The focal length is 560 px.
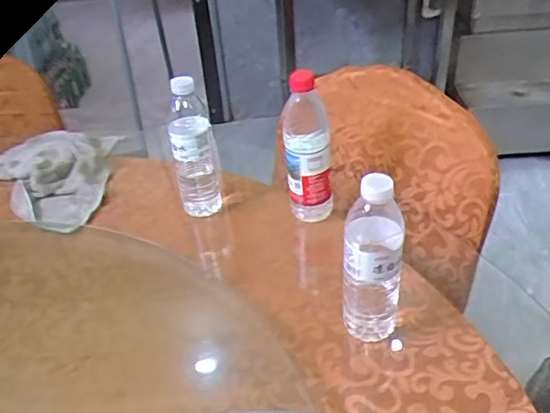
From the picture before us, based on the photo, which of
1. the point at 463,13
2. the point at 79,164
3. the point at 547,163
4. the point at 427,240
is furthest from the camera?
the point at 547,163

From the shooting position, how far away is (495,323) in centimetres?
162.9

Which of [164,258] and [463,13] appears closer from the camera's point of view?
[164,258]

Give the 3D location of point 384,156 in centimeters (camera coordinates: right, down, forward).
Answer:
(17.0, -7.8, 86.7)

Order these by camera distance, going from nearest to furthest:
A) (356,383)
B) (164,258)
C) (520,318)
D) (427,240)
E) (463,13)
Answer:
(356,383) < (164,258) < (427,240) < (520,318) < (463,13)

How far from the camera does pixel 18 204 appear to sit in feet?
3.036

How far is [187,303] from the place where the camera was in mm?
713

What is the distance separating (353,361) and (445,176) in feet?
1.032

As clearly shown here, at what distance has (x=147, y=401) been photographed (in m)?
0.613

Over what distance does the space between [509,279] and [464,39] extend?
2.674 feet

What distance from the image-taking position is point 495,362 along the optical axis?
627 millimetres

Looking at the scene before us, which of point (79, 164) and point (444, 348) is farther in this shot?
point (79, 164)

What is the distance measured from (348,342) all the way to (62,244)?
458mm

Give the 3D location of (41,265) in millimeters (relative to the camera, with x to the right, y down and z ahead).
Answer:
(-339, 86, 811)

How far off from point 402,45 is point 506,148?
23.25 inches

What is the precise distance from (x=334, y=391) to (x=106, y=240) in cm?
41.6

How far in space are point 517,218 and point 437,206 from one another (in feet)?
3.880

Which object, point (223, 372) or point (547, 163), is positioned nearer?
point (223, 372)

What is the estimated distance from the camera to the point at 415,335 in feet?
2.169

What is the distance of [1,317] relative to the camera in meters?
0.737

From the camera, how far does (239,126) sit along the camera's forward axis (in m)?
2.652

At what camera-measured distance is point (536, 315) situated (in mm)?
1622

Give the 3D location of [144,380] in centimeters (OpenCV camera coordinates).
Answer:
(-14.8, 19.8, 63.4)
